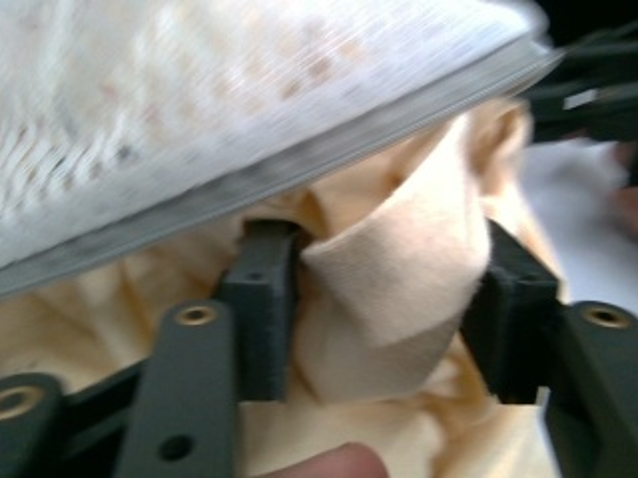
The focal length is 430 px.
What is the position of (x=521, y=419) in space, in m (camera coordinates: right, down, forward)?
(0.071, 0.063, 0.148)

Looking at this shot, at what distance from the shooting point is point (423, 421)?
0.14 metres

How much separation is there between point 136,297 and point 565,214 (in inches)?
8.56

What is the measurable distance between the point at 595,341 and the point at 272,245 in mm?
58

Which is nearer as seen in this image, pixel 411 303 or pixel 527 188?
pixel 411 303

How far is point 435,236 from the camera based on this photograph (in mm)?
80

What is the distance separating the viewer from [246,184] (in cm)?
8.3

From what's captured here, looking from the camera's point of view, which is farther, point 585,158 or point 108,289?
point 585,158

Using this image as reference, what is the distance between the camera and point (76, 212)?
9.4 cm

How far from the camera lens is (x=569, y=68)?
0.667ft

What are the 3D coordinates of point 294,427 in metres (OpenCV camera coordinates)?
(-0.007, 0.052, 0.118)

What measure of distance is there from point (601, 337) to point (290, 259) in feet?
0.18

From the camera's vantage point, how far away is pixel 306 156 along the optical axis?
8.0cm

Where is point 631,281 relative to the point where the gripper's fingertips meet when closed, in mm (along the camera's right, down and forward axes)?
(147, 20, 105)

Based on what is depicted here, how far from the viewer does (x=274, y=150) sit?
8.1cm

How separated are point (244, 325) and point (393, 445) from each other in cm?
7.6

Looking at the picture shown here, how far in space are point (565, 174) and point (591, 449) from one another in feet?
0.74

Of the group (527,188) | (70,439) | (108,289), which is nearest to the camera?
(70,439)

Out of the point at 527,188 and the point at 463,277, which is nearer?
the point at 463,277

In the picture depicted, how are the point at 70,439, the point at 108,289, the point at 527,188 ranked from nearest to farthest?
the point at 70,439 → the point at 108,289 → the point at 527,188

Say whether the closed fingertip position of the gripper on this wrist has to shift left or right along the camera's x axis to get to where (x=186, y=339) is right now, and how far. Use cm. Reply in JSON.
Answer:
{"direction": "left", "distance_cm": 3.3}

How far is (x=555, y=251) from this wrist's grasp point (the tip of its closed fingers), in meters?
0.15

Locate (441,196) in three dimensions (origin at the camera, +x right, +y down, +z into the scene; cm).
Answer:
(2.3, -0.8, 8.1)

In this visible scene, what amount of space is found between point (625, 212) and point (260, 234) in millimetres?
224

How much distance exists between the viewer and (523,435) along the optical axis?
0.481ft

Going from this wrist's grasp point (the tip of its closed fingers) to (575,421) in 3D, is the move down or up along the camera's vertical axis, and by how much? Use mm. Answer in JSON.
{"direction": "down", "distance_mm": 27}

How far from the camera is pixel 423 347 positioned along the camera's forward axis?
0.09m
